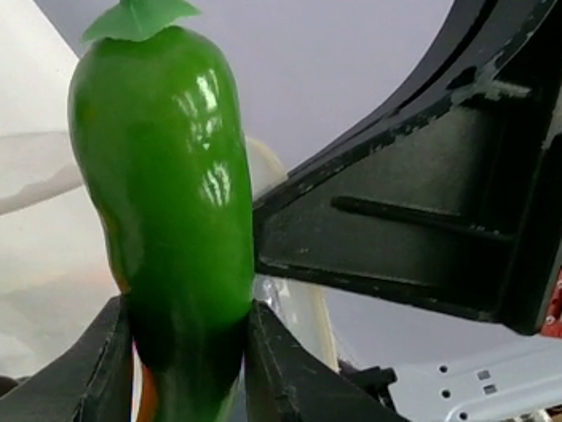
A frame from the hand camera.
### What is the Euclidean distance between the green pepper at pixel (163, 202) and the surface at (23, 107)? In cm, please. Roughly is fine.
About 47 cm, straight-line.

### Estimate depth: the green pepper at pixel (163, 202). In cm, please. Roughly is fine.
11 cm, roughly.

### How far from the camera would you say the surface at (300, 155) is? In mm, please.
Approximately 726 mm.

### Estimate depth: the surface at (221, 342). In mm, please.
Maybe 125 mm.

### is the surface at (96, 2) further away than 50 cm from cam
Yep

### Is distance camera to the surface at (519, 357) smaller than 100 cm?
Yep

